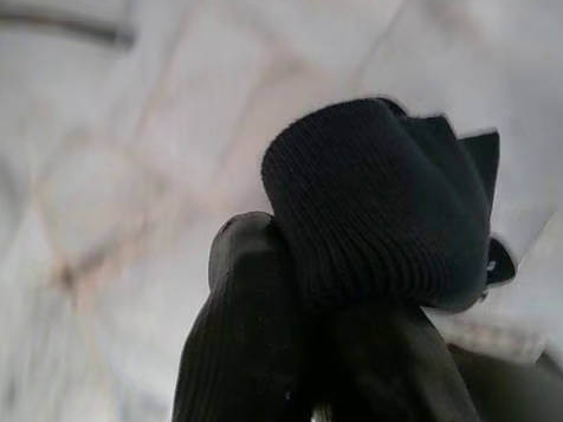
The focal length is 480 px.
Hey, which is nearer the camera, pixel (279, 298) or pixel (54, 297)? Pixel (279, 298)
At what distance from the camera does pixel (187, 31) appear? Around 72.4 cm
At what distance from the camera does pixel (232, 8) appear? Around 70.6 cm
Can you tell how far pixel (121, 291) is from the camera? Around 73.0 cm
